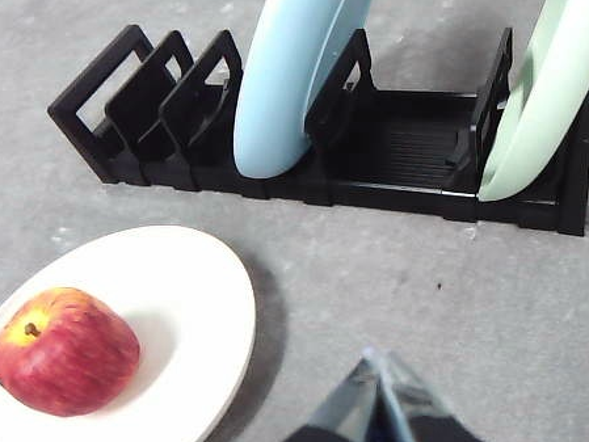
To fit around the apple @ (64, 350), the fingers should spread 7.4cm.
Measured point to point, the plate @ (173, 298) and the apple @ (64, 350) are 9.5cm apart.
Seen from the camera, the apple @ (64, 350) lies at a depth of 32.2cm.
